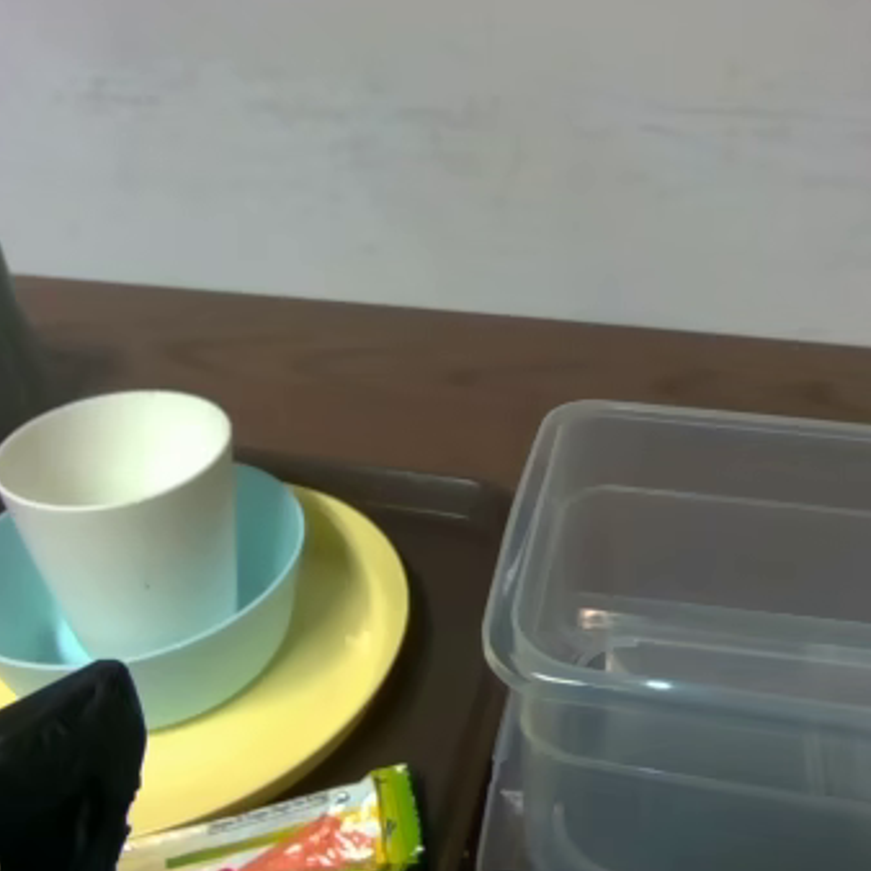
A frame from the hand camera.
**In the gripper's own coordinates, how far up or down is the small yellow-green plastic snack wrapper from its approach axis?**
down by 0.137 m

**The small yellow-green plastic snack wrapper sideways from the fingers: how far?**
left by 0.063 m

**Distance between end-effector fingertips and the bowl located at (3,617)?**
approx. 0.269 m

**How much farther forward along the tool axis is the small yellow-green plastic snack wrapper than the fingertips?**
approx. 0.096 m

